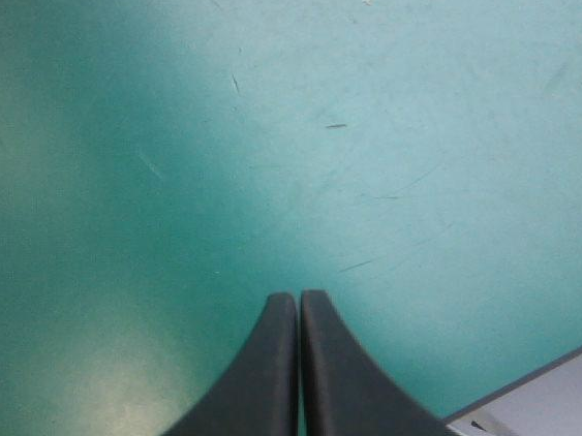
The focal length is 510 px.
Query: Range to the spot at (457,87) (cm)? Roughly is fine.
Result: 23 centimetres or so.
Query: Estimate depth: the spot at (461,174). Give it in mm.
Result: The depth is 224 millimetres.
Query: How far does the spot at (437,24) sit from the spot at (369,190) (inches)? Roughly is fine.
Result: I'd say 3 inches.
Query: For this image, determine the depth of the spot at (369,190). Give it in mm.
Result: I'd estimate 224 millimetres.
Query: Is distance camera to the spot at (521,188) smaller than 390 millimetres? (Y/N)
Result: Y
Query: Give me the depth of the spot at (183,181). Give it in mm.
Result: Roughly 229 millimetres from the viewpoint.
